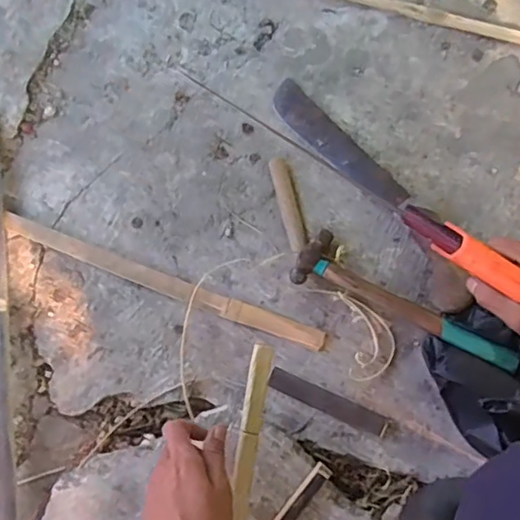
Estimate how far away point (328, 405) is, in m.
0.684
